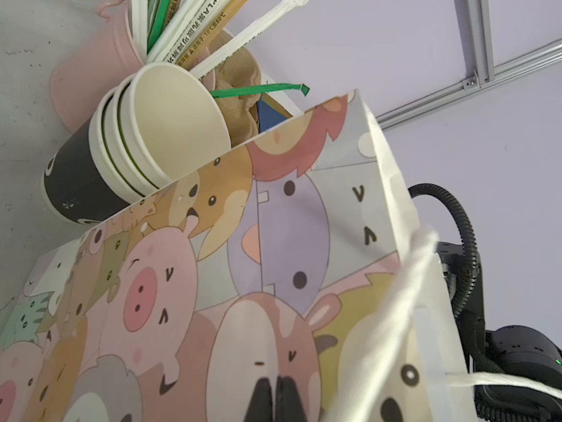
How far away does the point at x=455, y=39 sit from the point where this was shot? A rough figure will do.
68 cm
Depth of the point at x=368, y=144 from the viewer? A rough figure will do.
12 cm
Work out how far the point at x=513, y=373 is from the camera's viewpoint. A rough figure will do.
25 cm
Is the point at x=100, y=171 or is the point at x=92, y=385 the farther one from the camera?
the point at x=100, y=171
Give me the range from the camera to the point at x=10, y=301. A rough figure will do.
24 cm
